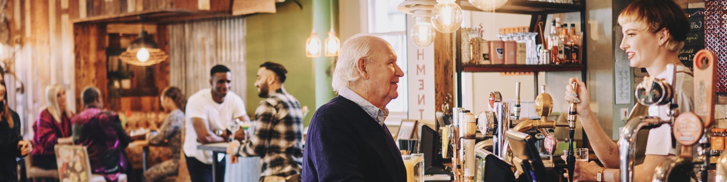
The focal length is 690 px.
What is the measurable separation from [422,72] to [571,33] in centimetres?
216

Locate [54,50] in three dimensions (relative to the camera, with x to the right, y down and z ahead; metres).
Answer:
(-3.80, -0.50, 8.33)

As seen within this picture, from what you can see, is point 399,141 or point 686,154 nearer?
point 686,154

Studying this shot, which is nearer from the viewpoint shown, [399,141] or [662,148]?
[662,148]

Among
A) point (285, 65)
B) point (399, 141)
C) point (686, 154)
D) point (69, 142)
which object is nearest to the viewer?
point (686, 154)

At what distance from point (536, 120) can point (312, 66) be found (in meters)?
5.45

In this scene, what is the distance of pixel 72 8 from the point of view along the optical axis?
8.07m

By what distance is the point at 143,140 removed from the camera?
23.6 feet

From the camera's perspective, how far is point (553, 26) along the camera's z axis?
155 inches

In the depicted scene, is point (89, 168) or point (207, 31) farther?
point (207, 31)

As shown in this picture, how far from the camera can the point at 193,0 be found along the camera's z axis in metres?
7.16

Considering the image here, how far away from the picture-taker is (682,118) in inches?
53.8

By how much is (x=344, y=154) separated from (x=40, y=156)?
5.11 m

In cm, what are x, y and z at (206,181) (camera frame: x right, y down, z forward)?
(-137, 79, 595)

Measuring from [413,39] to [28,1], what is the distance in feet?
22.9

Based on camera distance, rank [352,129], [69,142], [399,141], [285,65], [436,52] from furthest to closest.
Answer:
[285,65]
[69,142]
[436,52]
[399,141]
[352,129]

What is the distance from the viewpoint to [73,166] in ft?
17.8

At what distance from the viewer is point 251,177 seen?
5566 mm

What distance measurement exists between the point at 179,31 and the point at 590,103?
557 cm

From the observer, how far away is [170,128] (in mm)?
6221

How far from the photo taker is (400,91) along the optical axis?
766cm

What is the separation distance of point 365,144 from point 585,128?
0.80 metres

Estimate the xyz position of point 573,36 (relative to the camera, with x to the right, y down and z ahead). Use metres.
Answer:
(1.24, -0.32, 4.18)
